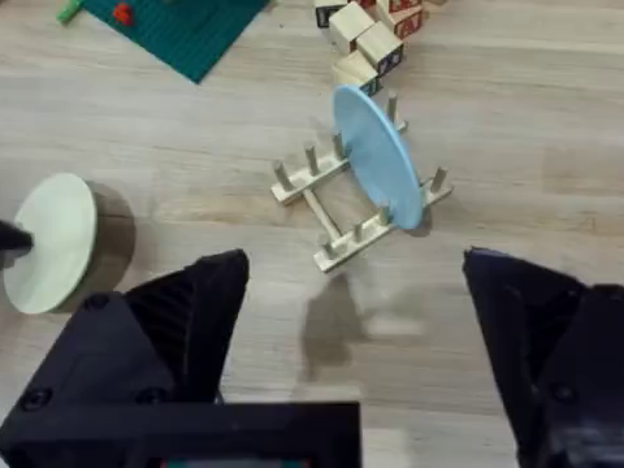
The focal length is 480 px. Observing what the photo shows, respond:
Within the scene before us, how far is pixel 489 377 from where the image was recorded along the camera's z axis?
36.3cm

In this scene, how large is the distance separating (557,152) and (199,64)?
330 millimetres

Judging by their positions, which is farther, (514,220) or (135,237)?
(135,237)

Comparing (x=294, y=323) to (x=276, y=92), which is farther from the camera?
(x=276, y=92)

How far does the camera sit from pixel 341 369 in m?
0.378

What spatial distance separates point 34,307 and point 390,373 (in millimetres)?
294

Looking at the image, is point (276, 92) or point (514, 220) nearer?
point (514, 220)

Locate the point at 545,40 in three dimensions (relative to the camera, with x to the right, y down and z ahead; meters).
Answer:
(0.213, -0.177, 0.415)

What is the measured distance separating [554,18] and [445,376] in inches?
13.28

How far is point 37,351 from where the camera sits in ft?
1.346

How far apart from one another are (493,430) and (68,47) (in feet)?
1.658

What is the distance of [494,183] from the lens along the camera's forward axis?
0.394 m

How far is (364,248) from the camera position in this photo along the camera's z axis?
1.294 feet

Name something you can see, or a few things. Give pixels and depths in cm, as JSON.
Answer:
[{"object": "cream plate", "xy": [55, 241], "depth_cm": 42.0}, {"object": "dish rack", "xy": [347, 207], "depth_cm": 40.3}]

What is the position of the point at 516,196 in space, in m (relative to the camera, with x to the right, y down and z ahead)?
(0.173, -0.031, 0.389)

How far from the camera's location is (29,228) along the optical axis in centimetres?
42.8

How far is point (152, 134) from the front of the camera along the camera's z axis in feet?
1.440

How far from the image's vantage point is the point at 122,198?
0.430m
